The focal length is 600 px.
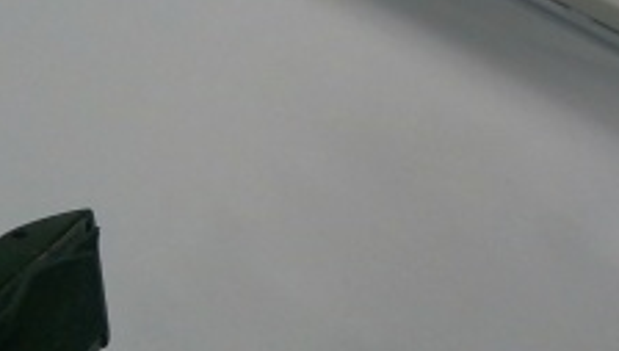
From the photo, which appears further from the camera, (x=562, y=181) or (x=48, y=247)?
(x=562, y=181)

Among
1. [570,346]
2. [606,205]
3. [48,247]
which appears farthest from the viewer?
[606,205]

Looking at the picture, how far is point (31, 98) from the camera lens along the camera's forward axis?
8.78 inches

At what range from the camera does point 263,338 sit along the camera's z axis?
16.4 cm

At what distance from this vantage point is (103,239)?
18.5cm

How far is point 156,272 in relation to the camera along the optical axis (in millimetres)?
177

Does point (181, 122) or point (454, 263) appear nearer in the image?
point (454, 263)

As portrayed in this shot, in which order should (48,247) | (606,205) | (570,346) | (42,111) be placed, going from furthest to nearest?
(42,111) > (606,205) > (570,346) > (48,247)

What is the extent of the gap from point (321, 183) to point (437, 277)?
4.9cm

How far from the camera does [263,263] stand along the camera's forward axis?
17.8 cm

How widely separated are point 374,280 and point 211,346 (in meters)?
0.05

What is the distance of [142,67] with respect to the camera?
0.23m

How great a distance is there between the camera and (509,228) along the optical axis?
0.598 ft

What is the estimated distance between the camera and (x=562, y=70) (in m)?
0.22

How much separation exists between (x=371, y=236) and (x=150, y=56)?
0.12 metres

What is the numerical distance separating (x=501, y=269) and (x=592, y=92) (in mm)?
87

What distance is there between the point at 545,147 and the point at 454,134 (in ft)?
0.10

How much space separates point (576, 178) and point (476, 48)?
0.225ft

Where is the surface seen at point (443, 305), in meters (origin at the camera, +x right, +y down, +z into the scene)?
(0.038, 0.037, 0.167)

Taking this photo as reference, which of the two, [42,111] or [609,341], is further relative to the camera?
[42,111]

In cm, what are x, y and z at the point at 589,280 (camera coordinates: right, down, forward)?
(8.2, 3.1, 17.0)

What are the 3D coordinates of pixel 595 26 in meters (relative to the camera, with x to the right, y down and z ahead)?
(0.113, -0.059, 0.233)

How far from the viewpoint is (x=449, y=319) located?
0.541 feet
